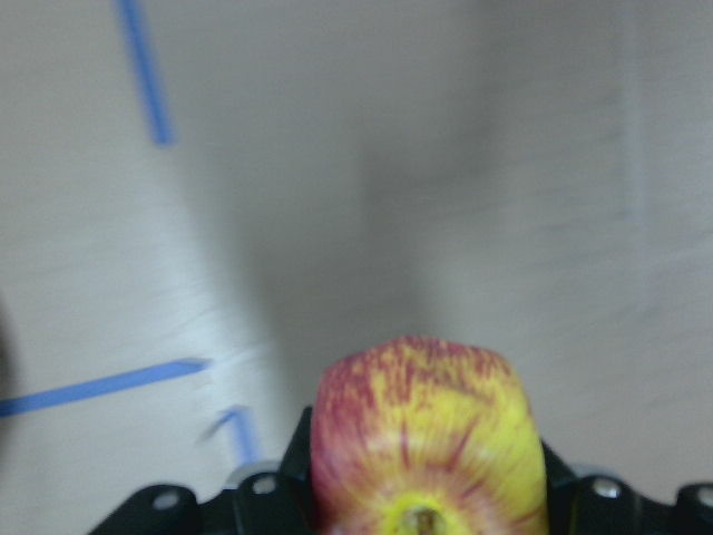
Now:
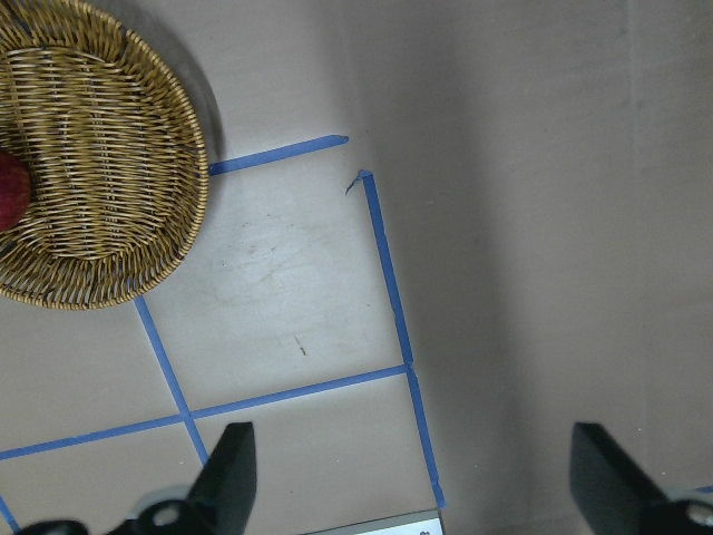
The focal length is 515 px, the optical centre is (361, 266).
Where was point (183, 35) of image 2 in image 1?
out of view
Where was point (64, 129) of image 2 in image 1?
out of view
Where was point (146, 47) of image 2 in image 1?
out of view
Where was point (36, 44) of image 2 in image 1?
out of view
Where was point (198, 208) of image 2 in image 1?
out of view
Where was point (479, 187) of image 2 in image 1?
hidden
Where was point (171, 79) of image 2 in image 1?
out of view
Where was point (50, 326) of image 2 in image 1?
out of view
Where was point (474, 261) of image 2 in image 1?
out of view
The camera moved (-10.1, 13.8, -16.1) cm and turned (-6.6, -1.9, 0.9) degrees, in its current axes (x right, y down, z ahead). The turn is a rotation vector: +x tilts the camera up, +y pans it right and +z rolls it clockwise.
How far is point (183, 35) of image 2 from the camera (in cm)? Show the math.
Match in image 1: out of view, so can't triangulate
Depth by eye ~ 41.0 cm
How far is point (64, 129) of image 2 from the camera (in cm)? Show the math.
Match in image 1: out of view, so can't triangulate
Depth by eye ~ 42.5 cm
